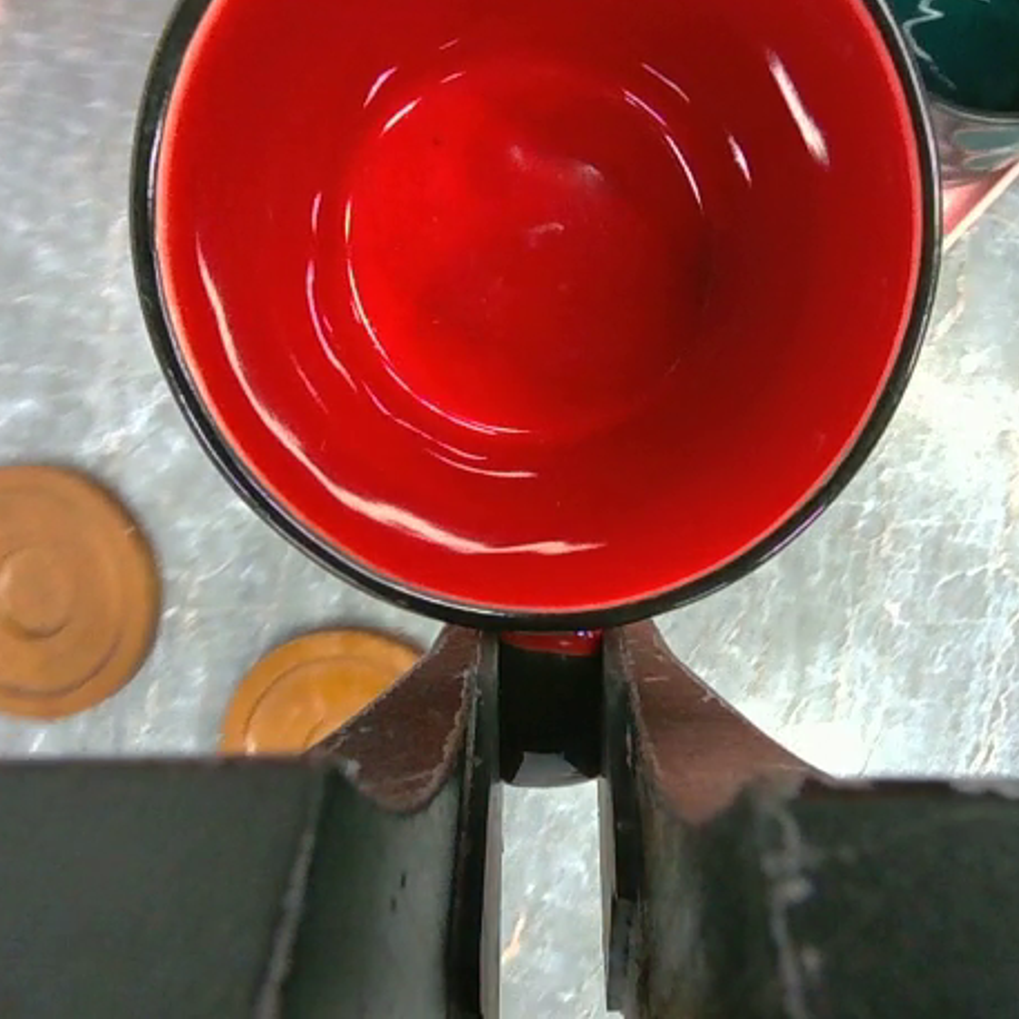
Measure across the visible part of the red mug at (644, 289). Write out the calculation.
True span: about 9.3 cm
Opposite edges: (141, 289), (933, 289)
Apparent span = 933 - 141 = 792 px
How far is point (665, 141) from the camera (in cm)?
13.3
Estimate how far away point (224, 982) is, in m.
0.030
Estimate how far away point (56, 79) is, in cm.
36.0
